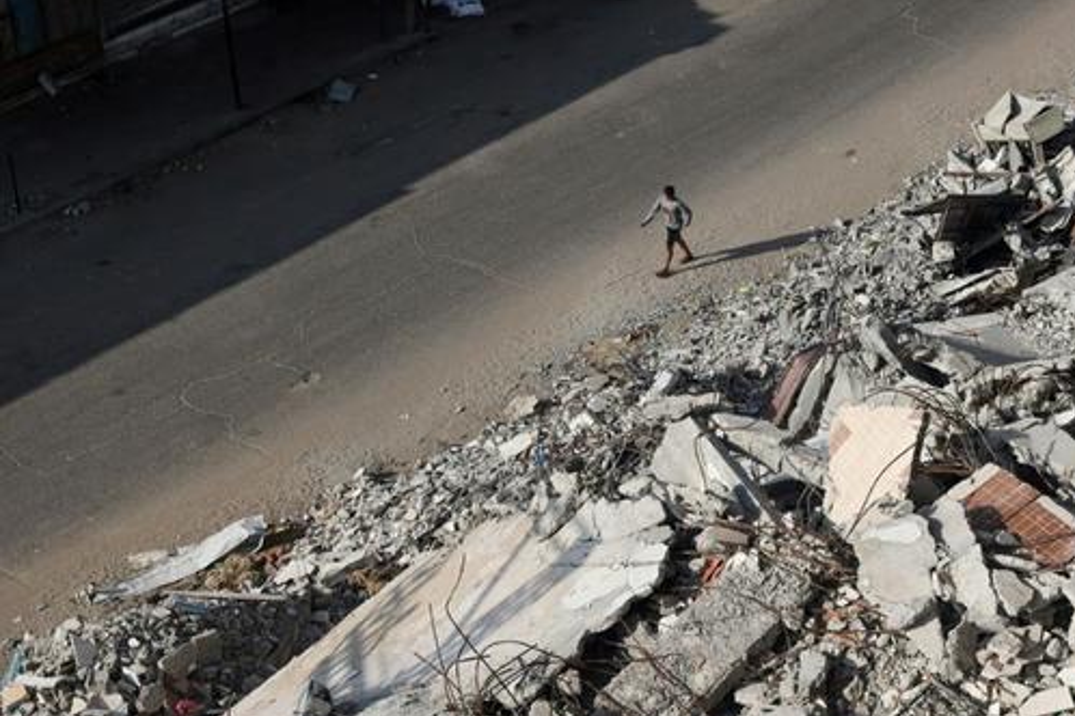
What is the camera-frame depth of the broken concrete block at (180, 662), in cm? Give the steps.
Opposite edges: (160, 674), (201, 652)
Actual size across the view ≈ 32.2 cm
Size in the image = √((201 - 160)² + (674 - 652)²) = 47 px
Focal length ≈ 1850 px
Distance from the camera = focal length · actual size / size in the image = 1850 · 32.2 / 47 = 1267.4 cm
